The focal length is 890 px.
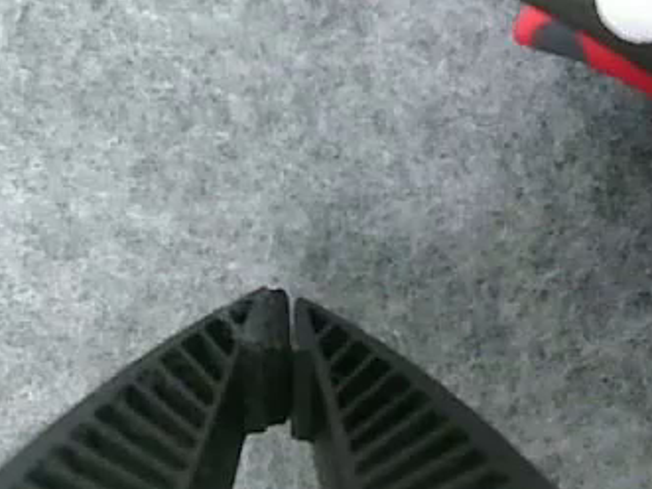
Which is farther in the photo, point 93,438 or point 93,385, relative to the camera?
point 93,385

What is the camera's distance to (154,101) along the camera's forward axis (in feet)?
0.466

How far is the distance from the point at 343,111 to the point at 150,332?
0.151ft

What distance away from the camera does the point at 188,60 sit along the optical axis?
0.142m

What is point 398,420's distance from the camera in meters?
0.105

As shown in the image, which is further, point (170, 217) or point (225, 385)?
point (170, 217)

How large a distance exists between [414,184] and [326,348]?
1.35 inches

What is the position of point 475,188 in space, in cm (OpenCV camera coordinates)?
(2.4, -0.9, 13.9)

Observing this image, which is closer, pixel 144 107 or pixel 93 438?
pixel 93 438

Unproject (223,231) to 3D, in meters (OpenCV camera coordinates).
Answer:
(-0.016, -0.002, 0.141)

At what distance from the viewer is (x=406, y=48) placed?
0.140m

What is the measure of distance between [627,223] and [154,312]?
75mm

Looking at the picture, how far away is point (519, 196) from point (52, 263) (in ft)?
0.244

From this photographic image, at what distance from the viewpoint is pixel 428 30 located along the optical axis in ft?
0.459

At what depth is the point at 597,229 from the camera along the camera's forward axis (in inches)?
5.42

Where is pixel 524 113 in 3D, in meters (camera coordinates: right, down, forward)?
(0.032, -0.021, 0.139)

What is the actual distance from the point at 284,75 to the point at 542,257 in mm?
50

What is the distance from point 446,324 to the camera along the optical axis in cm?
13.9

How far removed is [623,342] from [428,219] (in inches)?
1.38

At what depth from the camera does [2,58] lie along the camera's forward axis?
0.471ft

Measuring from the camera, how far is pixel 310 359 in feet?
0.374
